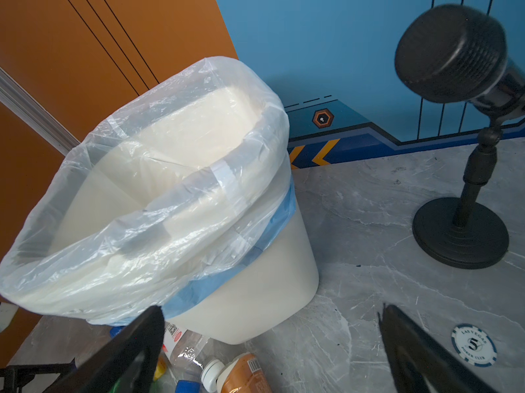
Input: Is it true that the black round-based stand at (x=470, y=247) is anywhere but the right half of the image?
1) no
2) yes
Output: 1
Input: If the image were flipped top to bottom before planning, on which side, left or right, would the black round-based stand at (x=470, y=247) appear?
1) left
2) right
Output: 2
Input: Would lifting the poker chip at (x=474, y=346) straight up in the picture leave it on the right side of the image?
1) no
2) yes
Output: 2
